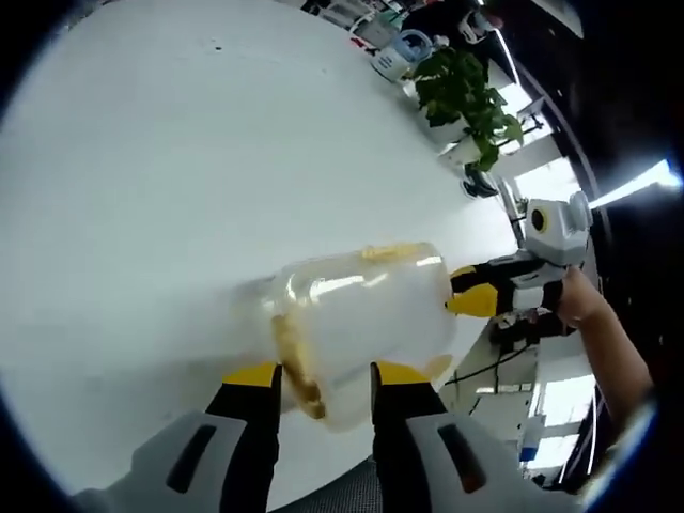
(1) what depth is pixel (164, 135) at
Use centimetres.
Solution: I'd estimate 14 centimetres.
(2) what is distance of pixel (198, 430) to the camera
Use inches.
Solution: 2 inches.
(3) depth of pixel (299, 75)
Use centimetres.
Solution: The depth is 28 centimetres.
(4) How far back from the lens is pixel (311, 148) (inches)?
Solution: The depth is 10 inches.
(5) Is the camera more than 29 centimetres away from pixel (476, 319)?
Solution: Yes
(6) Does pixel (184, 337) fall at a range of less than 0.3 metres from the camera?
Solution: Yes
